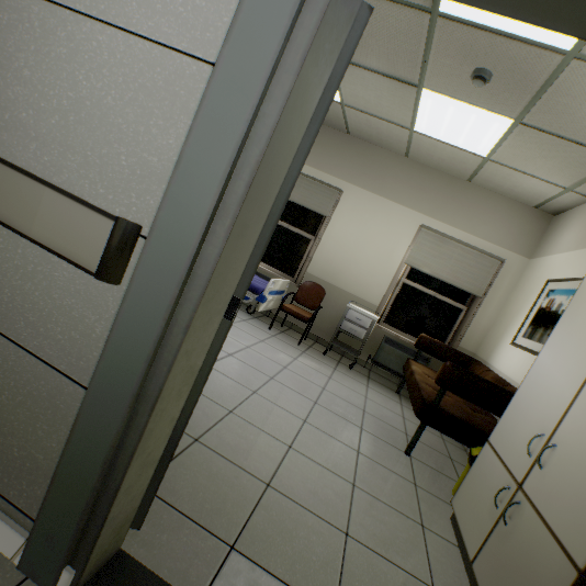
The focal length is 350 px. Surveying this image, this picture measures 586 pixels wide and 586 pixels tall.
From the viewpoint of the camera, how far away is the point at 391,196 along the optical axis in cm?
565

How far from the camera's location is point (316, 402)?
3.46m

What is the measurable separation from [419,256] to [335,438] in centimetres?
357

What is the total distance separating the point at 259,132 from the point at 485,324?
5433 millimetres

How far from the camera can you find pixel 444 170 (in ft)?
17.5

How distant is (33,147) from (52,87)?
0.18 meters

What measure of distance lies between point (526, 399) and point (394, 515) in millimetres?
1128

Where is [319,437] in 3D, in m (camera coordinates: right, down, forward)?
(0.22, 1.17, 2.79)

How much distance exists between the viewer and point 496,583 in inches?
64.6

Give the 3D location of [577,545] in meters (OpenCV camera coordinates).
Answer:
(1.12, 1.00, 1.33)

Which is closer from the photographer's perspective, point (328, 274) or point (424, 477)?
point (424, 477)

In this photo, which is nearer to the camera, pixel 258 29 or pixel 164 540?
pixel 258 29

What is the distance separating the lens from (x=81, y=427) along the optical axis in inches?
40.4

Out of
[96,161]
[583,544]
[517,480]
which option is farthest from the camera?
[517,480]

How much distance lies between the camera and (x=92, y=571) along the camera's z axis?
1122 millimetres

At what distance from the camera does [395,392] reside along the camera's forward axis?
513cm

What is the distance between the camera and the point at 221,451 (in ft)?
6.83

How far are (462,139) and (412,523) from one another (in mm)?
4096

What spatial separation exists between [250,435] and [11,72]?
216cm

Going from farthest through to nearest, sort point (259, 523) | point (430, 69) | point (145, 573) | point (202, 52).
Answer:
point (430, 69) → point (259, 523) → point (145, 573) → point (202, 52)

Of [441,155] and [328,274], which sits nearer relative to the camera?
[441,155]

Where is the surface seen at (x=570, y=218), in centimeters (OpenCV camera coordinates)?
(357, -95, 450)

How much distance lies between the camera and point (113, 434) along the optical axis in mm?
1001
